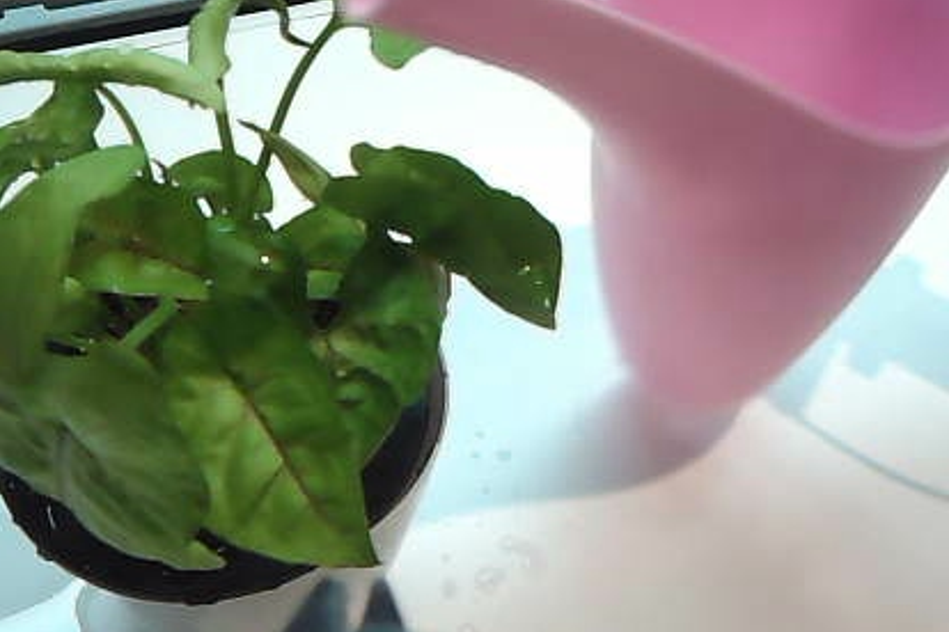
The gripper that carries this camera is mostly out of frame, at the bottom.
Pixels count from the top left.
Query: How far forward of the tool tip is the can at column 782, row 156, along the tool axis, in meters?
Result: 0.224
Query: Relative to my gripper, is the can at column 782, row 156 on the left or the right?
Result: right
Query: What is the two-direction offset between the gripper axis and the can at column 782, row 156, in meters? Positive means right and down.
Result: (0.107, 0.063)
